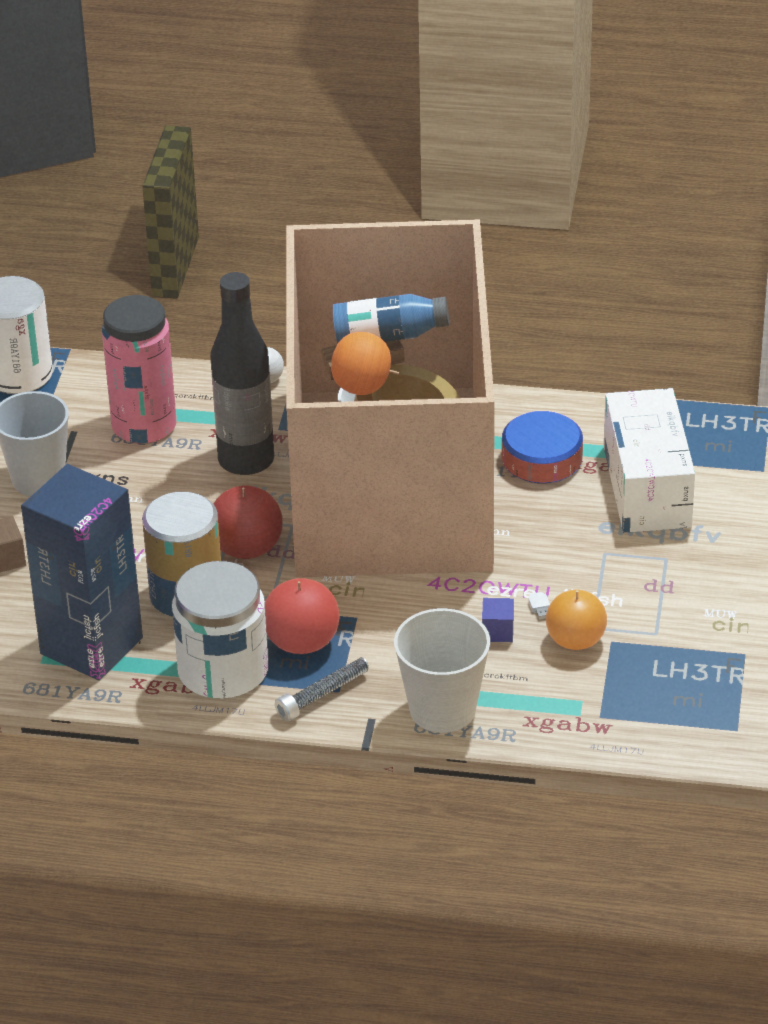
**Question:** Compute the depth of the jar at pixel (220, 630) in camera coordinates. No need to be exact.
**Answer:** approx. 10 ft

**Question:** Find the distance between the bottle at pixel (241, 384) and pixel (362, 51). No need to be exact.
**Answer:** approx. 7 ft

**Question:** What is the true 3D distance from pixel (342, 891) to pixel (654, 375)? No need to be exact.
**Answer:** approx. 4 ft

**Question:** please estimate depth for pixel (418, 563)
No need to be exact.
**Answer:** approx. 10 ft

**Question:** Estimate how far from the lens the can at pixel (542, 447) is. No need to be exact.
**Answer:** approx. 10 ft

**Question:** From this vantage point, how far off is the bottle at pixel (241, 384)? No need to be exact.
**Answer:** approx. 10 ft

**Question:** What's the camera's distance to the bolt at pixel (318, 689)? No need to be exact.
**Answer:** approx. 10 ft

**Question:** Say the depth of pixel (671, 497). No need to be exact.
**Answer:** approx. 10 ft

